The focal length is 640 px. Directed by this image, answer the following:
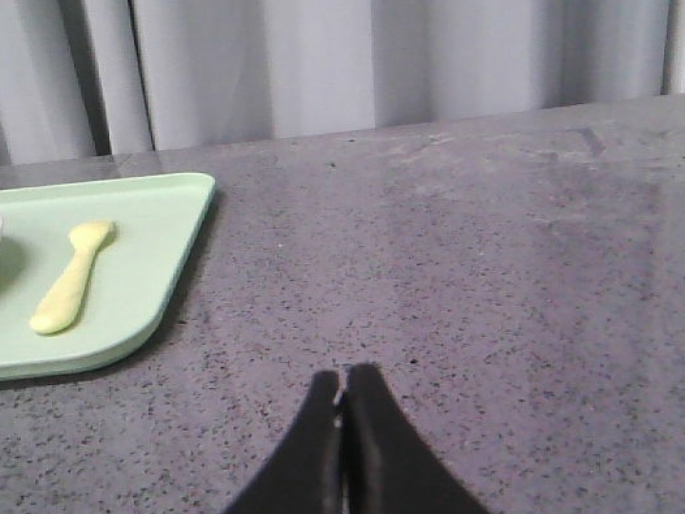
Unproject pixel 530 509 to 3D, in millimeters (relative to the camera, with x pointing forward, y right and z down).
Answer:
(206, 59, 80)

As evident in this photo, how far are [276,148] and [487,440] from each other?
1.442ft

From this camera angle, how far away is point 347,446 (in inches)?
3.48

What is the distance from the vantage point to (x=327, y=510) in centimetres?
7.2

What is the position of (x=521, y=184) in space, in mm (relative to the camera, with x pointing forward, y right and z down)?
(467, 131, -53)

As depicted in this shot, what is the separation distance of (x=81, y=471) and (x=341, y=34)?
491 mm

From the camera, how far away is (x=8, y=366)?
11.28 inches

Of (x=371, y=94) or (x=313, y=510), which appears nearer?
(x=313, y=510)

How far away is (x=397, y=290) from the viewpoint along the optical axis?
0.34 meters

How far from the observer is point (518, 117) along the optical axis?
634mm

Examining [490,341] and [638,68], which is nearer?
[490,341]

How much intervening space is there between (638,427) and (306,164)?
38.5 cm

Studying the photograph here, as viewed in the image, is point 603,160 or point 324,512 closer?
point 324,512

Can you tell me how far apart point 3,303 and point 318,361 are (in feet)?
0.65

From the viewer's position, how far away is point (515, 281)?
33.7cm

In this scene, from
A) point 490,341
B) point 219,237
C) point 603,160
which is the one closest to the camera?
point 490,341

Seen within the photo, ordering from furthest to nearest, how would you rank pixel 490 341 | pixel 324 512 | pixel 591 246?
1. pixel 591 246
2. pixel 490 341
3. pixel 324 512

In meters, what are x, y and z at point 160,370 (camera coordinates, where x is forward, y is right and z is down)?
(0.295, -0.083, 0.052)

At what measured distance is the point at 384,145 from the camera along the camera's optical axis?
59.4 cm

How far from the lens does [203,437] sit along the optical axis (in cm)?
25.1

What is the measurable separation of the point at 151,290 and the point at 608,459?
248mm

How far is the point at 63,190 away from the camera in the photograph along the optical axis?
525mm

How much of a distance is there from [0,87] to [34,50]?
0.177 ft
